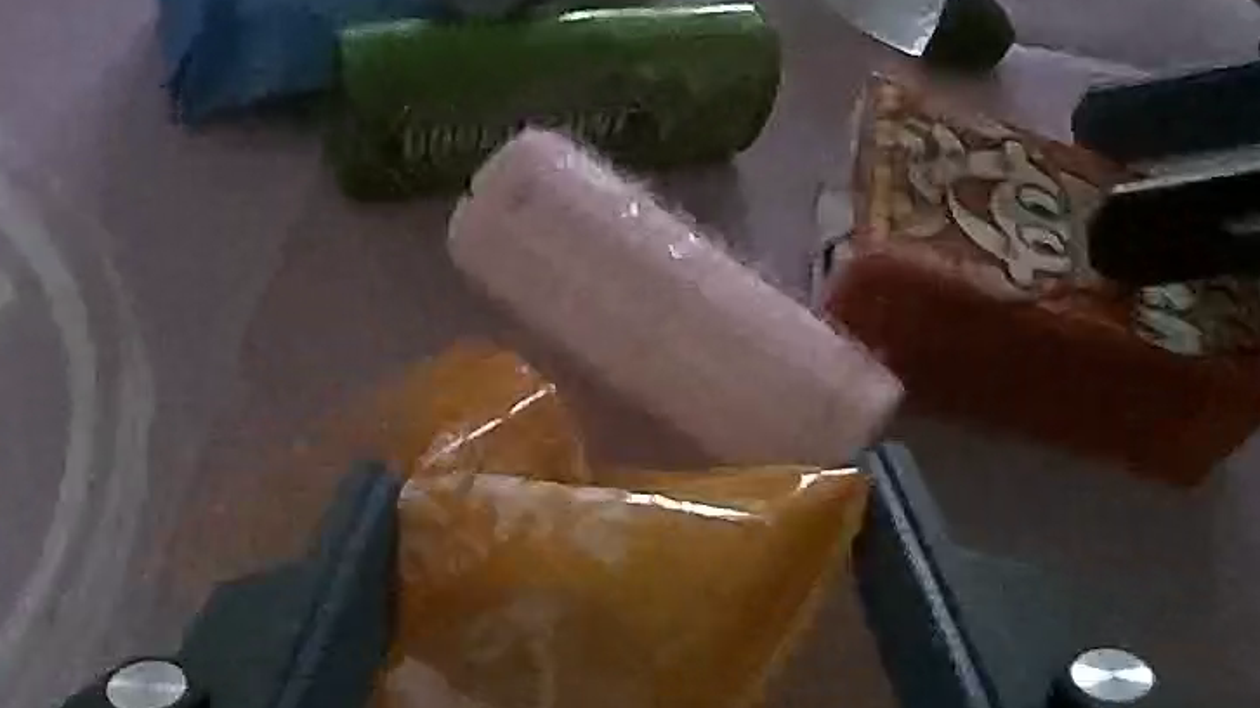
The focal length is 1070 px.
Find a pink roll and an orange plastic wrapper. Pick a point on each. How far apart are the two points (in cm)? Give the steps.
Pink roll: at (563, 243), depth ≈ 16.6 cm
Orange plastic wrapper: at (582, 635), depth ≈ 10.7 cm
Offset across the image ≈ 4.1 cm
Depth offset = 16.6 - 10.7 = 5.9 cm
Total distance = sqrt(offset across the image^2 + depth offset^2) = sqrt(4.1^2 + 5.9^2) = 7.2 cm
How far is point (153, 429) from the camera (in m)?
0.15
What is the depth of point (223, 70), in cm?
18.9
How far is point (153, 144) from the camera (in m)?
0.18
